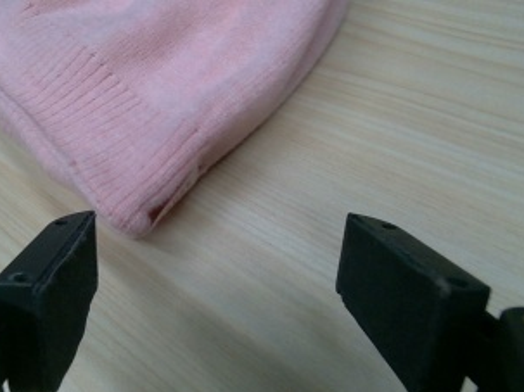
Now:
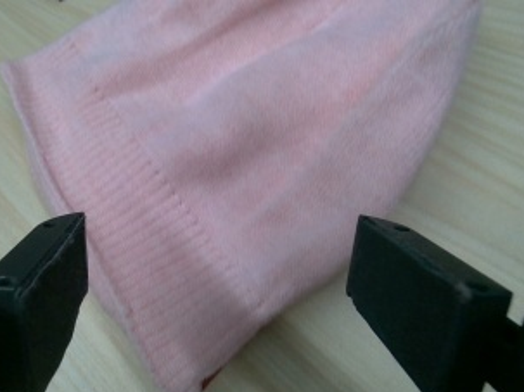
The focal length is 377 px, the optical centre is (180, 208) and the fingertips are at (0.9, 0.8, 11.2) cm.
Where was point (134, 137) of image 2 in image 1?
[68, 33]
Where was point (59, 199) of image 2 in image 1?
[0, 93]
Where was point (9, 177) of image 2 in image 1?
out of view
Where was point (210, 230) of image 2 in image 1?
[148, 100]
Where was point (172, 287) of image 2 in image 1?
[114, 142]
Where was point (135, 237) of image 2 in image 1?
[77, 114]
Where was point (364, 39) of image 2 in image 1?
out of view
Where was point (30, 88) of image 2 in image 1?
out of view
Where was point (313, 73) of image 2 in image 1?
out of view
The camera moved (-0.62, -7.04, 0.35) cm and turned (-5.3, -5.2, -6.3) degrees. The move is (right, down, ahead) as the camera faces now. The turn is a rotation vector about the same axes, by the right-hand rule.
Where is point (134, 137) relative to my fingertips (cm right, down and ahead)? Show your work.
In image 1: (68, 33)
Lens distortion: small
Corrected for the turn = (68, 33) rotated by (5.3, 5.2, 6.3) degrees = (122, -17)
Shift in y = -17 - 137 = -154 px
Pixels from centre = -17 - 208 = -225 px
Depth = (focal length * move down - pixels from centre * move ahead) / shift = (377 * (-7.04) - (-225) * 0.35) / (-154) = (-2654.08 - (-78.75)) / (-154) = -2575.33 / (-154) = 16.7 cm
Right of the camera = (x - centre x) * depth / focal length = (134 - 180) * 16.7 / 377 = -2.0 cm
Down from the camera = (y - centre y) * depth / focal length = (137 - 208) * 16.7 / 377 = -3.1 cm
From the fingertips = (right, down, depth) - fingertips = (-2.0, -3.1, 16.7) - (0.9, 0.8, 11.2) = (-2.9, -3.9, 5.5) cm
Between the fingers? no
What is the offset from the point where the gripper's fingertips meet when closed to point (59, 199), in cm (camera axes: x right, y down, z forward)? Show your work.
In image 1: (0, 93)
Lens distortion: small
Corrected for the turn = (0, 93) rotated by (5.3, 5.2, 6.3) degrees = (50, 41)
Shift in y = 41 - 199 = -158 px
Pixels from centre = 41 - 208 = -167 px
Depth = (focal length * move down - pixels from centre * move ahead) / shift = (377 * (-7.04) - (-167) * 0.35) / (-158) = (-2654.08 - (-58.45)) / (-158) = -2595.63 / (-158) = 16.4 cm
Right of the camera = (x - centre x) * depth / focal length = (59 - 180) * 16.4 / 377 = -5.3 cm
Down from the camera = (y - centre y) * depth / focal length = (199 - 208) * 16.4 / 377 = -0.4 cm
From the fingertips = (right, down, depth) - fingertips = (-5.3, -0.4, 16.4) - (0.9, 0.8, 11.2) = (-6.2, -1.2, 5.2) cm
Between the fingers? no
